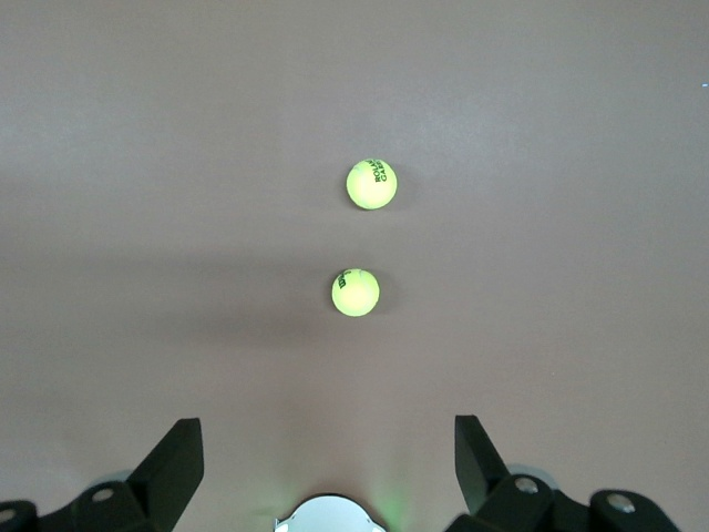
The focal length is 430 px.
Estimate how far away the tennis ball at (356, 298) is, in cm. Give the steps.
Physical size: about 6.6 cm
Edges: (356, 268), (356, 316)
Apparent size = 316 - 268 = 48 px
Distance = focal length * physical size / apparent size = 430 * 6.6 / 48 = 59.1 cm
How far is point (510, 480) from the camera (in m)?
0.108
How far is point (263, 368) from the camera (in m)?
0.674
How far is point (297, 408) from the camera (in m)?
0.687
